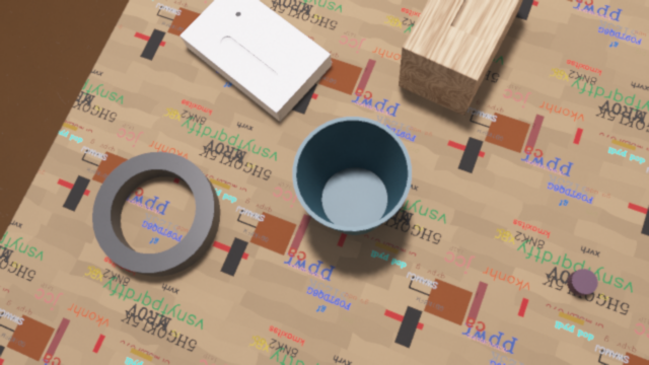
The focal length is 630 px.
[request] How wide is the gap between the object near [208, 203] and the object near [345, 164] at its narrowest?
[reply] 85 mm
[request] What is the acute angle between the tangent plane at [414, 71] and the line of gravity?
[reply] 0°
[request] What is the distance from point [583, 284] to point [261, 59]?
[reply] 342 mm
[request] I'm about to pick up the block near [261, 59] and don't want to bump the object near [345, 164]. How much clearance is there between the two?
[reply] 67 mm
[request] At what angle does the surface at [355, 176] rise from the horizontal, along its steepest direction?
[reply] 0°
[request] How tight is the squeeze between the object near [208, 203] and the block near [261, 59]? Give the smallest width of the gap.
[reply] 83 mm
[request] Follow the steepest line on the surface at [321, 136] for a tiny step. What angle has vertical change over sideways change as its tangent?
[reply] 80°
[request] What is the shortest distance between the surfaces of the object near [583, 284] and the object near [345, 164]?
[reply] 156 mm
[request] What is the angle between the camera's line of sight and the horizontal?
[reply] 74°
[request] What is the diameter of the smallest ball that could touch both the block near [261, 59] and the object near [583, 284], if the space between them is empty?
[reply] 284 mm
